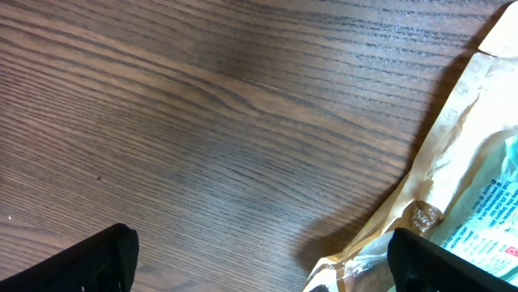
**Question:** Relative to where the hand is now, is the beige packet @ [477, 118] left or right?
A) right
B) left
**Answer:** A)

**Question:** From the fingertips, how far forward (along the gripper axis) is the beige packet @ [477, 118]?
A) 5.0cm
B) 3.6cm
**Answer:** A)

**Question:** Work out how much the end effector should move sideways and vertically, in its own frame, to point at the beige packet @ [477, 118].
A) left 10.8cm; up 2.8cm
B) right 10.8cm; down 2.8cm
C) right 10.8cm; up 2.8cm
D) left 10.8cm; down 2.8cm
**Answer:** C)

